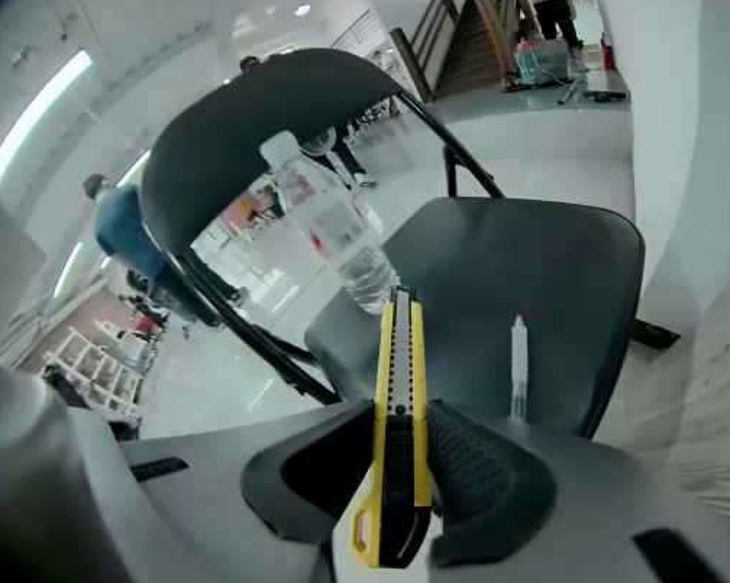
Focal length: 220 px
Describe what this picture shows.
A gripper holds a yellow and black utility knife in front of a black folding chair with a clear bottle and a pen-like item on its seat, in a bright indoor space with people in the background.
Which has the lower depth value, point x=526, y=219 or point x=454, y=342? Answer in a sentence.
In the depth comparison of point x=526, y=219 and point x=454, y=342, the closer one is point x=454, y=342.
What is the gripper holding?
A yellow and black utility knife
Please tell me the depth of the bottle at x=329, y=227 as seen from the camera. No need to be exact. Answer in a sentence.
The z-distance from the camera to the bottle at x=329, y=227 is 8 inches.
Find the distance between the bottle at x=329, y=227 and point x=244, y=382. No need to be exact. Answer in a sentence.
In the real scene, the bottle at x=329, y=227 and point x=244, y=382 are separated by 58 inches, point to point.
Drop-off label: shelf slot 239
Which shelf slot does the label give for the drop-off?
Slot 239
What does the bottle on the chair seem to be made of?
Clear plastic
